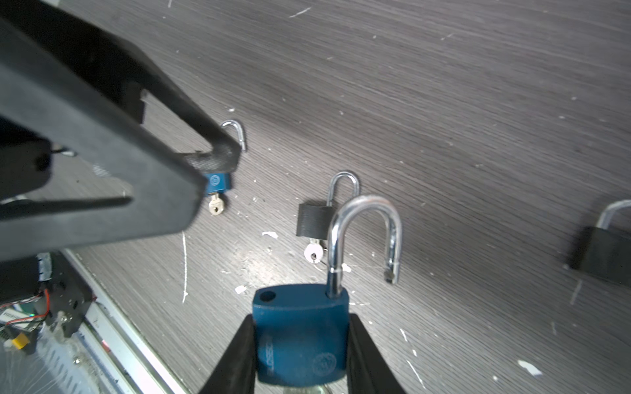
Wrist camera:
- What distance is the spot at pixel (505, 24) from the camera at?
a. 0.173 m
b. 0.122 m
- a.
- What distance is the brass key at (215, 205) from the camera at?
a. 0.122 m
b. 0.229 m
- b.
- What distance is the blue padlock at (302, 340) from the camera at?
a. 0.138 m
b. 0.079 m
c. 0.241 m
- b.
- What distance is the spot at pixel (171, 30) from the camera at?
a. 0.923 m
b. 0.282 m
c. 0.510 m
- b.
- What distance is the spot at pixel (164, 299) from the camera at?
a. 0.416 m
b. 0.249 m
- b.
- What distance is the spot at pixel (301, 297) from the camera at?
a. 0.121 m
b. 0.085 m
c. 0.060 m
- b.
